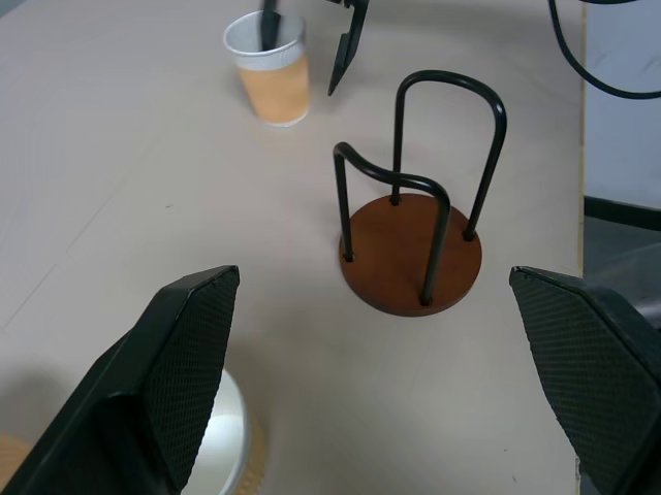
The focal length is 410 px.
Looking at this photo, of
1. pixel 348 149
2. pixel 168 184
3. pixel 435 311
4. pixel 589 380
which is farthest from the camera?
pixel 168 184

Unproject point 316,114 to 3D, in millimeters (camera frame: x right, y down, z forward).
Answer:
(-14, -134, 405)

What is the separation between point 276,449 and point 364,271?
0.130 metres

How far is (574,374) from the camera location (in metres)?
0.077

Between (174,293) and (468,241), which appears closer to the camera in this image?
(174,293)

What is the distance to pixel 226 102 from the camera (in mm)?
432

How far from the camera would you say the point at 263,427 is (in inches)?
9.82

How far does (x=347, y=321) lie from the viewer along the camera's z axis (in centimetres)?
28.3

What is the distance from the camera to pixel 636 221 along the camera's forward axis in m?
0.903

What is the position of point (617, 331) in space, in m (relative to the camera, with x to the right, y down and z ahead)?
(0.047, 0.014, 0.067)

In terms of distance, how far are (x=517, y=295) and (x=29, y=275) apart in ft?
1.256

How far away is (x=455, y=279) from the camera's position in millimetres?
283

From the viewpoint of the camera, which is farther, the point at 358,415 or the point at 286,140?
the point at 286,140

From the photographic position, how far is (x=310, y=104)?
414mm

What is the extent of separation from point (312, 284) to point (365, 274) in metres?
0.040

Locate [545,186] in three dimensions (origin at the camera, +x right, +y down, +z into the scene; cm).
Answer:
(17.4, -5.1, 32.8)

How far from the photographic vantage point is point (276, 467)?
0.773 ft

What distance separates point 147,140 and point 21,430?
27.6 centimetres

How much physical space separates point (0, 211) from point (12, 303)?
4.55 inches

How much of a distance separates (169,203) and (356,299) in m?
0.194

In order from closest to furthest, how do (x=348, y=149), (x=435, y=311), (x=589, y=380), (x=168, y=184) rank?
(x=589, y=380) < (x=348, y=149) < (x=435, y=311) < (x=168, y=184)

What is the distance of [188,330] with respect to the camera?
0.072 m
